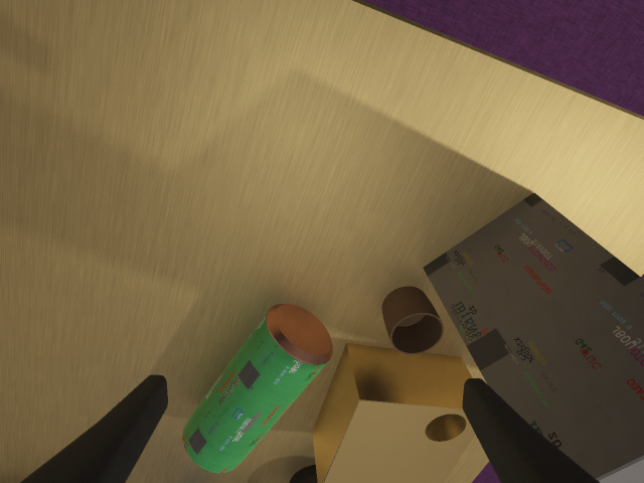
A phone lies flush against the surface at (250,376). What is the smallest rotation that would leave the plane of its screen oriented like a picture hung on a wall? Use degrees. 44
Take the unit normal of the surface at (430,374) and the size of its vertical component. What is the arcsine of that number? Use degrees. 0
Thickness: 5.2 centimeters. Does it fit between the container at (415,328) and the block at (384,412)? No.
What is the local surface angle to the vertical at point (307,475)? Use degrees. 22
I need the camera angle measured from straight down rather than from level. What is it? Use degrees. 31
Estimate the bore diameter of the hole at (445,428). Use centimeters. 3.1
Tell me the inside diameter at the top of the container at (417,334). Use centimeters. 3.5
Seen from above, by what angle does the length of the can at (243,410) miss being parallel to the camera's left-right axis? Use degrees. 56
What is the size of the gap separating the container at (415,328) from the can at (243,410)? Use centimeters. 4.0
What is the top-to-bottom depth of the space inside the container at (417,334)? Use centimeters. 2.7
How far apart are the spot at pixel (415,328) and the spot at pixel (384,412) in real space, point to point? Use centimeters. 6.4
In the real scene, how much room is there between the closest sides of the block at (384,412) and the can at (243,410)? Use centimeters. 2.6
